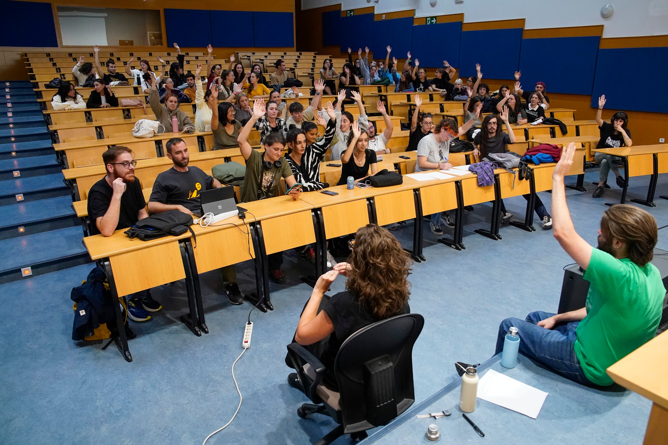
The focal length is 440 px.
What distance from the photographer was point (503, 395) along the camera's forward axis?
197cm

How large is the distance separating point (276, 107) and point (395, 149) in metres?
2.02

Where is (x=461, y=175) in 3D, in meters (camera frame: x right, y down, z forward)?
(1.38, -0.50, 4.77)

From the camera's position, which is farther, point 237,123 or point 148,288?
point 237,123

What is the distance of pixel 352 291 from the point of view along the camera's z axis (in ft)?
6.14

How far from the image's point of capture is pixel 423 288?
3928 millimetres

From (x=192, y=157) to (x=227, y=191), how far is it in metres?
1.64

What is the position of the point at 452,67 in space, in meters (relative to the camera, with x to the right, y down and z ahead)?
(3.23, -4.23, 12.02)

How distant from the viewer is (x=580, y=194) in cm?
664

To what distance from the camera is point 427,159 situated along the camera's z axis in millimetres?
5184

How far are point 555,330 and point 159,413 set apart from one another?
7.22 feet

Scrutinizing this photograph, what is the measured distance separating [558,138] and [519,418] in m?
6.56

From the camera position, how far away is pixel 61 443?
231 cm

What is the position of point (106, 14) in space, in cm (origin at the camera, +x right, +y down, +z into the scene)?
(-853, -782, 1658)

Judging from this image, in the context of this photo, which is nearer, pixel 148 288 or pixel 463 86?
pixel 148 288

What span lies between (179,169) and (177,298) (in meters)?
1.11

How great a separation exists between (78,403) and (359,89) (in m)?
8.66

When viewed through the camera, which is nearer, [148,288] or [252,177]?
[148,288]

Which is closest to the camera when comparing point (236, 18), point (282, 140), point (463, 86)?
point (282, 140)

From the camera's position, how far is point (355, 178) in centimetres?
472

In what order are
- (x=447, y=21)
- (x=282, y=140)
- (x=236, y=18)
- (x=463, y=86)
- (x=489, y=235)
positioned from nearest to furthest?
(x=282, y=140) < (x=489, y=235) < (x=463, y=86) < (x=447, y=21) < (x=236, y=18)

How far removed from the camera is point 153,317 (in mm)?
3525

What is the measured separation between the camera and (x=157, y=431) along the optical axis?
7.82 feet
